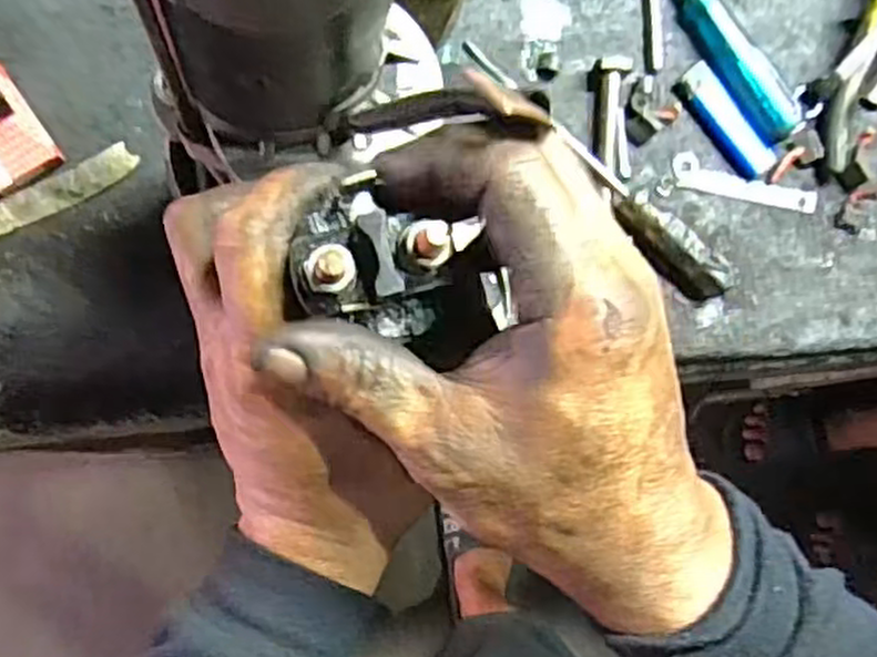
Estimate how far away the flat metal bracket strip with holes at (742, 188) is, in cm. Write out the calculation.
Edges: (671, 167), (817, 203)
True span across the line of sight ~ 9.7 cm
Span in the image = sqrt((817 - 671)**2 + (203 - 167)**2) = 150 px
Focal length ~ 840 px
Distance from the camera = focal length * true span / span in the image = 840 * 9.7 / 150 = 54.3 cm
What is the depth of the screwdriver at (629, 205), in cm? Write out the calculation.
Edges: (468, 39), (707, 300)
True span across the line of sight ~ 21.6 cm
Span in the image = sqrt((707 - 468)**2 + (300 - 39)**2) = 354 px
Distance from the camera = focal length * true span / span in the image = 840 * 21.6 / 354 = 51.3 cm
